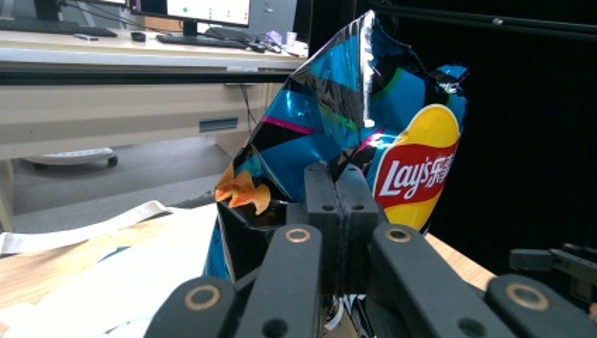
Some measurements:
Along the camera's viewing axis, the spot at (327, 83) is 12 cm out.
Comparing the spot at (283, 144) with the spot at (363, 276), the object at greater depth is the spot at (283, 144).
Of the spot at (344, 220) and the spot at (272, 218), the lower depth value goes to the spot at (344, 220).
